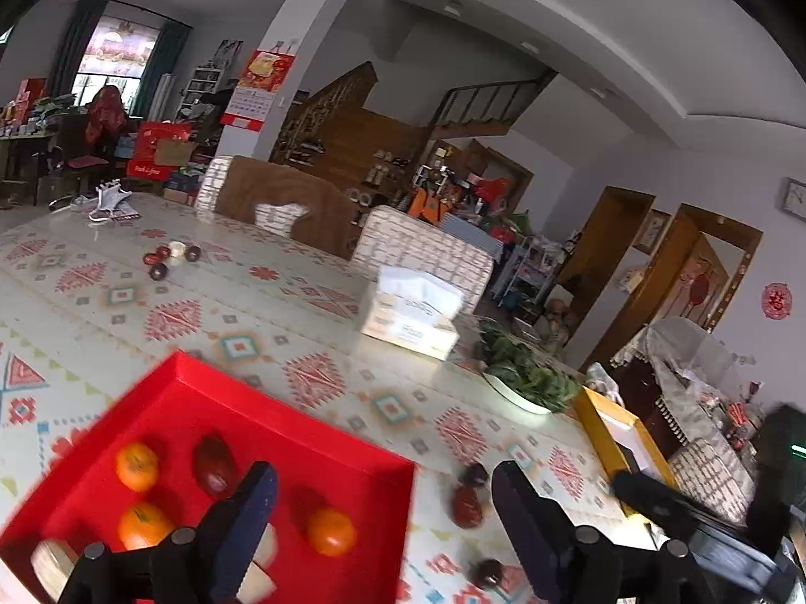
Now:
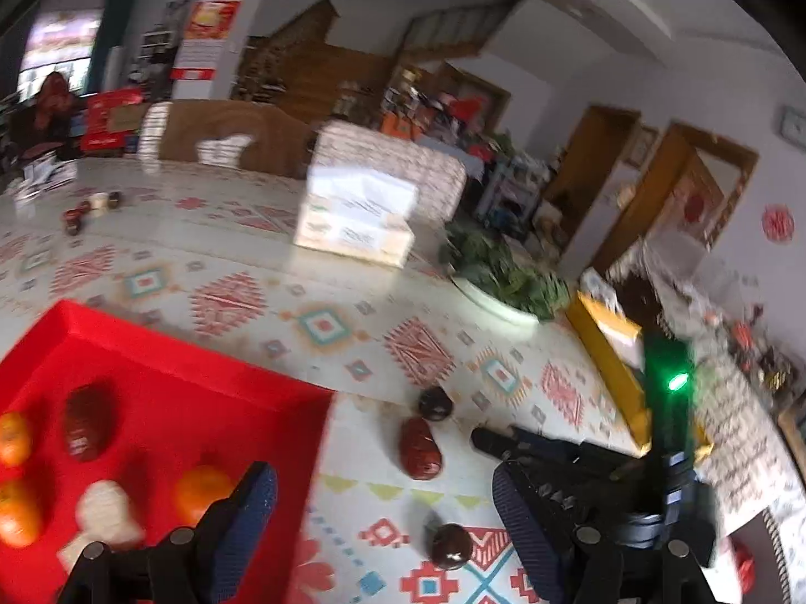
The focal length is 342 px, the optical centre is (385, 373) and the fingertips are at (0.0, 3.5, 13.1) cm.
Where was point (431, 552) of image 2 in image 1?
[473, 579]
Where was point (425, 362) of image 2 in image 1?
[466, 443]
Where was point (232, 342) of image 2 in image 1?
[324, 414]
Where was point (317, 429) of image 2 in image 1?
[403, 489]
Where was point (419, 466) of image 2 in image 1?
[465, 519]
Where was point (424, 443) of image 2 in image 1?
[469, 503]
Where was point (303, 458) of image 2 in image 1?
[398, 510]
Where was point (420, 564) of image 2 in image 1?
[466, 587]
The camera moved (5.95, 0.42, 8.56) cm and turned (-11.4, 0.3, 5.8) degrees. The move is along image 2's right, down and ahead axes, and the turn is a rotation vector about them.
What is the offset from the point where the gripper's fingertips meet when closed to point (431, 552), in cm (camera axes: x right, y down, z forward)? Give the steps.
Match in image 1: (473, 579)
Lens distortion: too large to triangulate
Estimated depth ≈ 17.9 cm
Right of the camera ≈ 2.7 cm
Down from the camera ≈ 10.5 cm
From the fingertips = (right, down, depth) - fingertips = (2.7, 10.5, 17.9) - (0.0, 3.5, 13.1) = (2.7, 7.0, 4.8) cm
Between the fingers? no
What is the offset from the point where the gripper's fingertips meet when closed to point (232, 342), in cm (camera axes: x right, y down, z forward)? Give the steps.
Match in image 1: (324, 414)
Lens distortion: too large to triangulate
Estimated depth ≈ 25.0 cm
Right of the camera ≈ -12.1 cm
Down from the camera ≈ -2.5 cm
From the fingertips = (right, down, depth) - fingertips = (-12.1, -2.5, 25.0) - (0.0, 3.5, 13.1) = (-12.1, -6.0, 11.9) cm
Between the fingers? no
